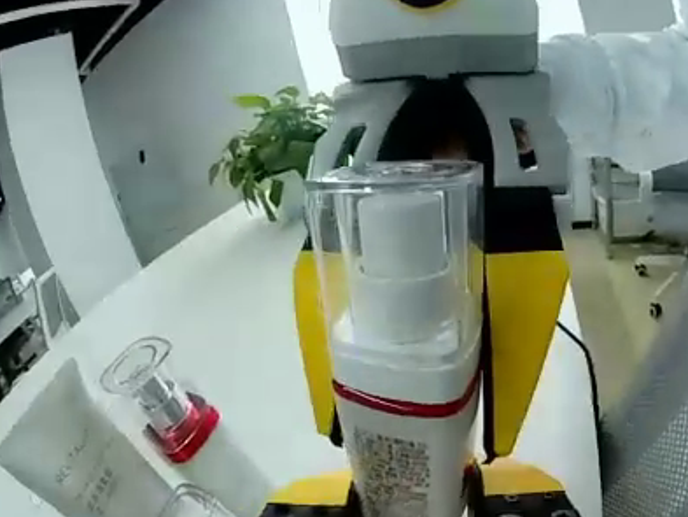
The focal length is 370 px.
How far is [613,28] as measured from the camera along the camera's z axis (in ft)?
4.597

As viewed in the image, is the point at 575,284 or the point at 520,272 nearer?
the point at 520,272

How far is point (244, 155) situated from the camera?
0.911m

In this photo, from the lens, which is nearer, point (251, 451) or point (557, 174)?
point (557, 174)

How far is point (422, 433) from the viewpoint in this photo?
0.066m

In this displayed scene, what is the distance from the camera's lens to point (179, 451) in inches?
5.80

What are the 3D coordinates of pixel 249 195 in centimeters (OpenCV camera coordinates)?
(-24.2, -16.0, 91.2)

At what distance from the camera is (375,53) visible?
0.128 metres

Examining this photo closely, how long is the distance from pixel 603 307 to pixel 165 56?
3.487m

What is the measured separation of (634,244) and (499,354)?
2.186m

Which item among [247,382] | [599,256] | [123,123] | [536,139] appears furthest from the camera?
[123,123]

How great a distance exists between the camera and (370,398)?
0.220 ft

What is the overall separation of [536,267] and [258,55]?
2748 mm

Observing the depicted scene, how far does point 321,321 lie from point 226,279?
26.65 inches

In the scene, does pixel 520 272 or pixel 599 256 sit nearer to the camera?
pixel 520 272

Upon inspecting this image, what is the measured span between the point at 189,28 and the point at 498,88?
315.6 cm

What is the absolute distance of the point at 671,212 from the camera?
1.086 m

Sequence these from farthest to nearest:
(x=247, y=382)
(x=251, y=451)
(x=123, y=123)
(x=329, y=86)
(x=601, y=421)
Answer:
(x=123, y=123) → (x=329, y=86) → (x=247, y=382) → (x=251, y=451) → (x=601, y=421)

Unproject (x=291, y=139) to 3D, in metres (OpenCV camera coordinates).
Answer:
(-0.132, -0.284, 0.854)

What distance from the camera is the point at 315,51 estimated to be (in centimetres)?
221.7

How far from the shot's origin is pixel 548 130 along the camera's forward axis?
0.101 m

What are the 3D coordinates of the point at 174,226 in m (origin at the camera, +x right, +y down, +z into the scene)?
(-1.578, -0.312, 3.166)
